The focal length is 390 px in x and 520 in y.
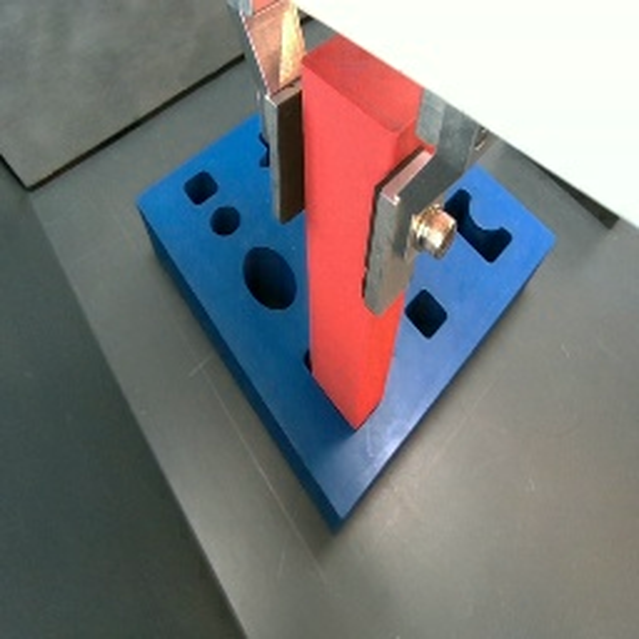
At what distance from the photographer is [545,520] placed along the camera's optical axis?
0.862ft

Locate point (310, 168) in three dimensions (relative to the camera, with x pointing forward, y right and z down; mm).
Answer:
(146, 0, -43)

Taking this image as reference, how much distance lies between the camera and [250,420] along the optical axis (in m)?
0.283

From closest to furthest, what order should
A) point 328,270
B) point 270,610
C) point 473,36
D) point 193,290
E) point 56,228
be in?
point 473,36 → point 328,270 → point 270,610 → point 193,290 → point 56,228

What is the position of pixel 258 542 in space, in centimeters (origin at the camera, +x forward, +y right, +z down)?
(25.1, -3.5, 10.7)

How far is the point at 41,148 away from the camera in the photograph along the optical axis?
1.167 feet

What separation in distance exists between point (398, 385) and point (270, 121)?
15.1 centimetres

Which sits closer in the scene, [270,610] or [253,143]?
[270,610]

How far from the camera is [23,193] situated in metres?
0.353

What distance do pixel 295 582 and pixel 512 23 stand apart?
244 mm

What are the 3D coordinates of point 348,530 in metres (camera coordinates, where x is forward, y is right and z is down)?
(0.256, 0.024, 0.103)

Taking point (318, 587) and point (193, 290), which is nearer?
point (318, 587)

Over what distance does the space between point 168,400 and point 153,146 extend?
210mm

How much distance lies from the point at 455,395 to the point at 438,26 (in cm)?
25.2

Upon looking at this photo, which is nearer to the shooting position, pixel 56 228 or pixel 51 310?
pixel 51 310

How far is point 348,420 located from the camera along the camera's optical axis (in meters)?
0.230

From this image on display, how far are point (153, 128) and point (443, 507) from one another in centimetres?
37.4

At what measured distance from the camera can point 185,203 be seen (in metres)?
0.295

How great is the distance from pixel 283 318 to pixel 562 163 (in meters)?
0.203

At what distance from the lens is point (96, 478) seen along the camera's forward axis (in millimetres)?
202

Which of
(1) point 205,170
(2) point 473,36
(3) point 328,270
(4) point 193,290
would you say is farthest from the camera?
(1) point 205,170

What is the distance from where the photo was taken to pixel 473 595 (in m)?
0.244

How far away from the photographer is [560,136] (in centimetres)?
6.6
